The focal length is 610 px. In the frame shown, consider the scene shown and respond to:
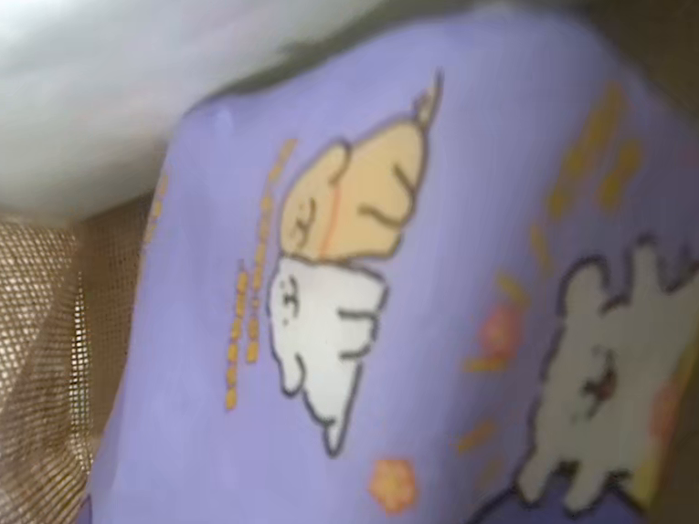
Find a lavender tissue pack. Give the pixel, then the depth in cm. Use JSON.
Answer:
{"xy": [340, 433], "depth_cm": 6.6}

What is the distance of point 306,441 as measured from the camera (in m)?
0.068

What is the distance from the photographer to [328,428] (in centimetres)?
6.7

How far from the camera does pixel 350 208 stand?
71mm

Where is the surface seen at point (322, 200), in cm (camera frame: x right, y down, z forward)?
(-0.4, -0.6, 7.3)

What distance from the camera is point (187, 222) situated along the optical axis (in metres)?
0.085

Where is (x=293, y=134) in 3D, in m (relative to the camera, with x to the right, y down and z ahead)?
(-0.007, -0.014, 0.075)

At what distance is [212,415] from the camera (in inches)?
3.10

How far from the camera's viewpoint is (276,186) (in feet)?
0.249

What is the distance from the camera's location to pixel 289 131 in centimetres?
7.6

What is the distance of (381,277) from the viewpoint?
6.8 centimetres
